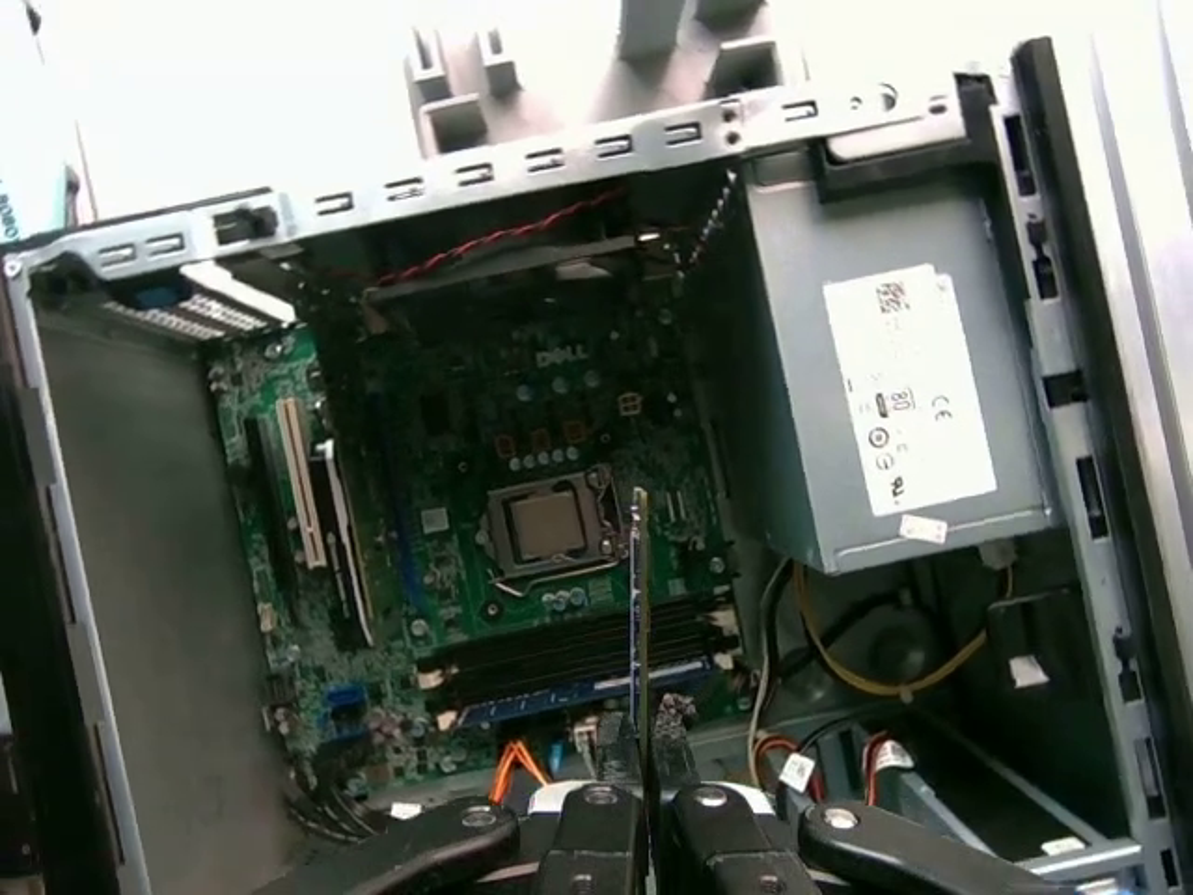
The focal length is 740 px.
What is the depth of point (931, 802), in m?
0.30
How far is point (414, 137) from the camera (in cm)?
39.4
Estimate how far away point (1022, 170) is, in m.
0.23
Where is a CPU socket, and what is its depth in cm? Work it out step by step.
Pixel: (556, 523)
Edge pixels: (490, 538), (615, 510)
Size in pixels = √((615 − 490)² + (538 − 510)²) = 128 px
Real size ≈ 6.6 cm
Distance = focal length × real size ÷ size in pixels = 740 × 6.6 ÷ 128 = 38.2 cm
